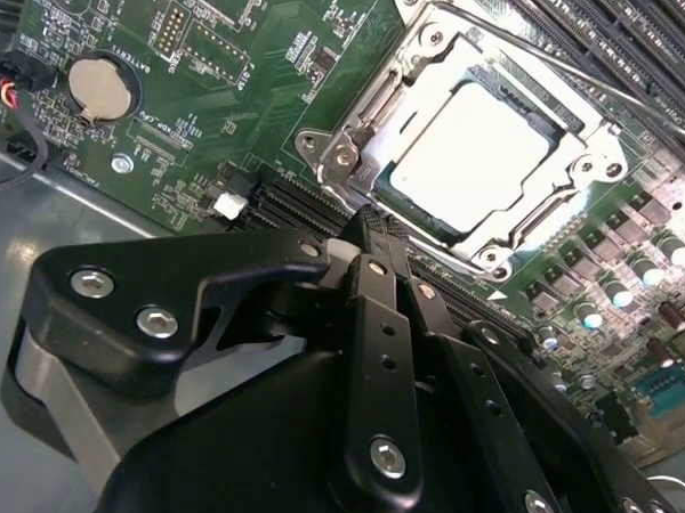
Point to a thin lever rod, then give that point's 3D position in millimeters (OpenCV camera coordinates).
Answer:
(571, 65), at (72, -60, 142)

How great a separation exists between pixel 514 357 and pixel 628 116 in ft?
0.320

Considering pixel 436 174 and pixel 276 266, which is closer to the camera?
pixel 276 266

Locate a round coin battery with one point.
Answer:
(98, 91)

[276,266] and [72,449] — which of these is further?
[276,266]

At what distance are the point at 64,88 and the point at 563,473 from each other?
0.598 ft

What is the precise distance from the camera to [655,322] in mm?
199

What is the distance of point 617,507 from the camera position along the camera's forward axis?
76 mm

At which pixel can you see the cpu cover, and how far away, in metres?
(372, 104), 0.146 metres

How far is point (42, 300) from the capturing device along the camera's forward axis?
0.215 ft

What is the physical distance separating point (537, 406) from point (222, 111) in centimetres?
13.1

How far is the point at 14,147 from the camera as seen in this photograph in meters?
0.155

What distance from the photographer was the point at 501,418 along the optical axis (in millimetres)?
81

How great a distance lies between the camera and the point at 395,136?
15.1cm

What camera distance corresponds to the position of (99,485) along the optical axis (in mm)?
64

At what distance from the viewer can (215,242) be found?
0.096 m

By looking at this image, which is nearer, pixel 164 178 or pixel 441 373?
pixel 441 373

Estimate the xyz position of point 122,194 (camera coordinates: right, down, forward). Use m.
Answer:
(-0.084, -0.024, 0.173)

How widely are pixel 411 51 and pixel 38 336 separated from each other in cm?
12.2

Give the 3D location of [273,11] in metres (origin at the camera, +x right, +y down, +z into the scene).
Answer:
(-0.021, -0.075, 0.138)
